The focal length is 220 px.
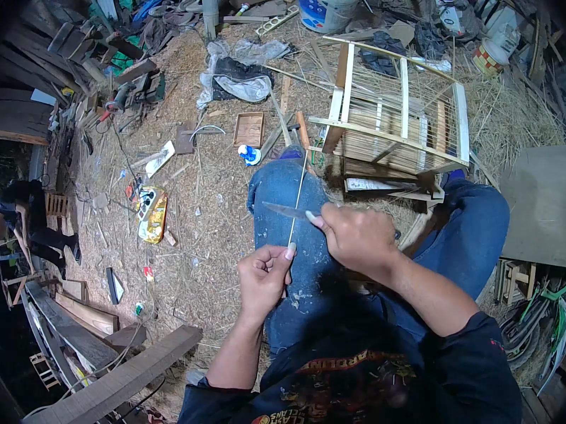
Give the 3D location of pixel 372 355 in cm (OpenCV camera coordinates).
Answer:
(14.6, 23.2, 27.6)

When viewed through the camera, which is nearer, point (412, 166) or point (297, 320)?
point (297, 320)

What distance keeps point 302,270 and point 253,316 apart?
110 mm

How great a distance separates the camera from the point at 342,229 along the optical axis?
28.0 centimetres

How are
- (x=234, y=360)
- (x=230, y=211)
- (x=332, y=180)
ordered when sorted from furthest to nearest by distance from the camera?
1. (x=230, y=211)
2. (x=332, y=180)
3. (x=234, y=360)

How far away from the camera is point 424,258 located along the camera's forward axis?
41.0 centimetres

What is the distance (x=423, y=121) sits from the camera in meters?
0.517

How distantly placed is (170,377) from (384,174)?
1.533 m

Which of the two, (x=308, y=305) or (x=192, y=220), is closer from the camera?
(x=308, y=305)

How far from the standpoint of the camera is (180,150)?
0.913 metres

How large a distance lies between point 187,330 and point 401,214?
105.0 cm

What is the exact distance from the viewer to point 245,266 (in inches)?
12.18

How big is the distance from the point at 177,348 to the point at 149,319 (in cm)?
45.1

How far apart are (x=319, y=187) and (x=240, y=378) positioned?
0.370 meters

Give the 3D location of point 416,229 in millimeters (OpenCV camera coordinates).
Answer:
(507, 64, 719)

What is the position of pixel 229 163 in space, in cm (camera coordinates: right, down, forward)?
(-22.8, -20.7, 89.6)

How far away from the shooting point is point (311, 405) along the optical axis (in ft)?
0.682

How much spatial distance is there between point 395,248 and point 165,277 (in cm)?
105.5

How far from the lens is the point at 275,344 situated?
17.13 inches

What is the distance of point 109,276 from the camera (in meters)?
1.073

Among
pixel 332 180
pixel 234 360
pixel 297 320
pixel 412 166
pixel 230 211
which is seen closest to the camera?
pixel 234 360

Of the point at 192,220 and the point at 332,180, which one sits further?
the point at 192,220

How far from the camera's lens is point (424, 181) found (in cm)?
57.5
